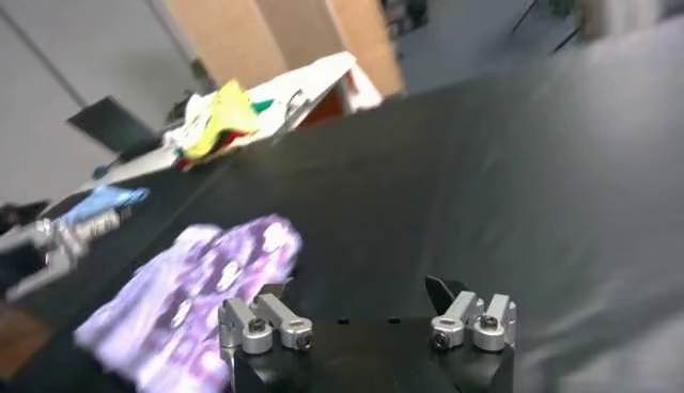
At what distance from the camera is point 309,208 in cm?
47.3

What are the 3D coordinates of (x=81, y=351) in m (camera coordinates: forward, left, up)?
(0.452, 0.341, -0.194)

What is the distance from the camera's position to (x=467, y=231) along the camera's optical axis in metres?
0.312

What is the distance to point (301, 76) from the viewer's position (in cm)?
119.9

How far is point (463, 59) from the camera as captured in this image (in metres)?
2.931

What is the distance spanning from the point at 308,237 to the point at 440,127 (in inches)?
9.25

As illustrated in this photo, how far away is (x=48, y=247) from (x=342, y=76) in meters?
1.137

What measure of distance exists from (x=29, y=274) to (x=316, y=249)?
0.243m

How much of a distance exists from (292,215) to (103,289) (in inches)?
14.52

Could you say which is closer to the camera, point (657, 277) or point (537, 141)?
point (657, 277)

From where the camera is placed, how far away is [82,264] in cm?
73.6

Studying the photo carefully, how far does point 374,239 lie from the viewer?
362 millimetres

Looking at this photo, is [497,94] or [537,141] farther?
[497,94]

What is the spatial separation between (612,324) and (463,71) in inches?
112.50

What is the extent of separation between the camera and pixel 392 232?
358mm

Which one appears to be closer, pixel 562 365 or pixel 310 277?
pixel 562 365

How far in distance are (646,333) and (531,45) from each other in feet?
9.535

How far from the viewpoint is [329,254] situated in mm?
376

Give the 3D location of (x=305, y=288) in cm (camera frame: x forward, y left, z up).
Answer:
(35.3, 3.9, -8.7)

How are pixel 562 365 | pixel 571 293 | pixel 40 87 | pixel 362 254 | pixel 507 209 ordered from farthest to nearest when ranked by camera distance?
1. pixel 40 87
2. pixel 362 254
3. pixel 507 209
4. pixel 571 293
5. pixel 562 365

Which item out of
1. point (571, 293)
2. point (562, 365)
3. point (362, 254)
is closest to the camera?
point (562, 365)

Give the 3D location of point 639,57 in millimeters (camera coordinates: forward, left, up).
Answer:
(394, -335, 164)

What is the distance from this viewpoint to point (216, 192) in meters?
0.693
